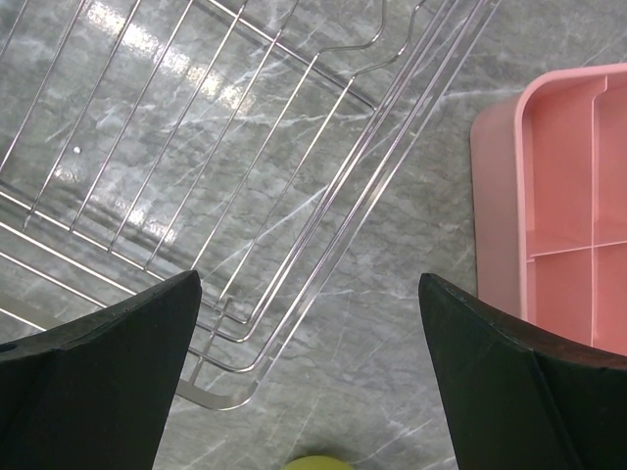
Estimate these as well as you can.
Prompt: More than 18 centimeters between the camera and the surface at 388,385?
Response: yes

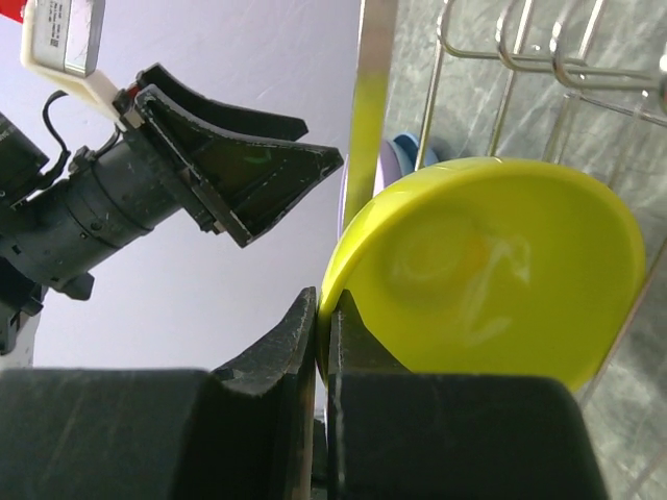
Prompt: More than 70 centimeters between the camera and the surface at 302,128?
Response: no

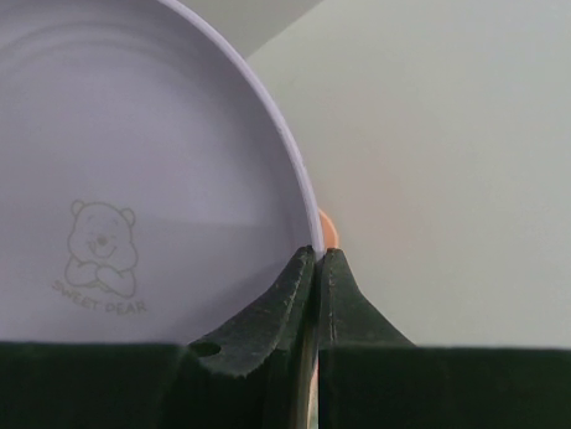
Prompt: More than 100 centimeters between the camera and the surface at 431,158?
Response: no

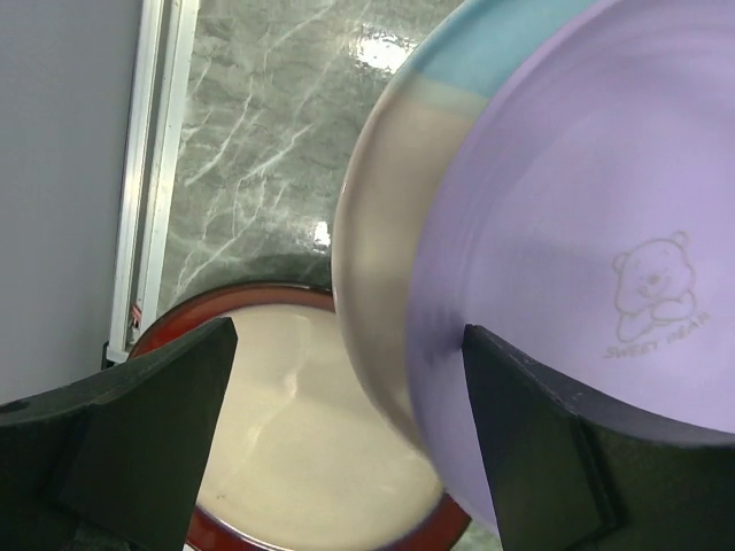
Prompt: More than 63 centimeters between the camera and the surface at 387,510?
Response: no

